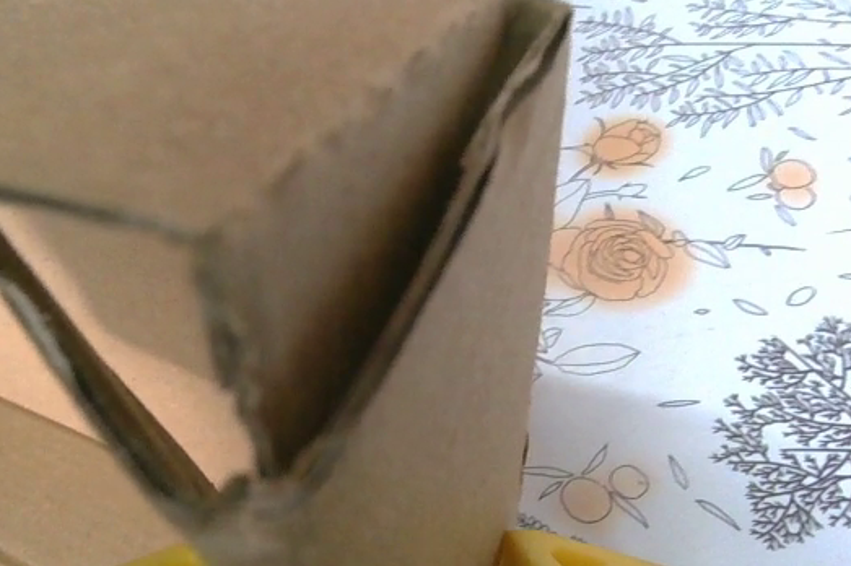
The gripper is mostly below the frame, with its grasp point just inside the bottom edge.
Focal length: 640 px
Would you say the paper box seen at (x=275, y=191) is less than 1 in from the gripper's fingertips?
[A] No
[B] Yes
A
